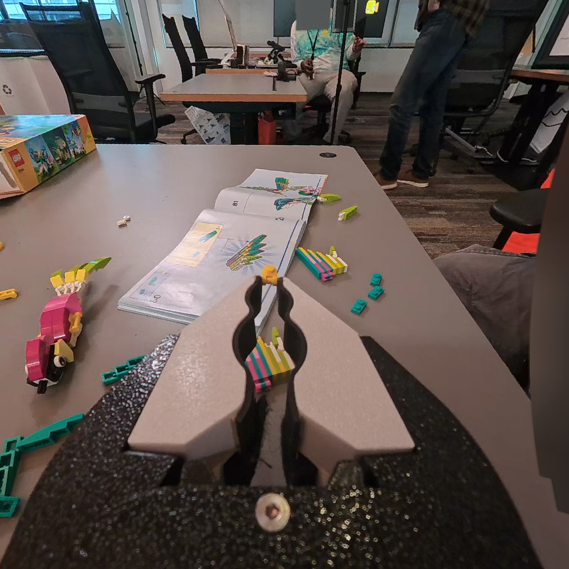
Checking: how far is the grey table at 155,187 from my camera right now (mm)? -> 468
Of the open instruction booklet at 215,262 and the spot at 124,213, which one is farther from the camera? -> spot at 124,213
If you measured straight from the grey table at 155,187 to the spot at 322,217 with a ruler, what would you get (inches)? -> 10.7
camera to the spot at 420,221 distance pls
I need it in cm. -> 199.0
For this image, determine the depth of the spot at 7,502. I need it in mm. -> 125
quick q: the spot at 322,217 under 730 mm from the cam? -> Yes.
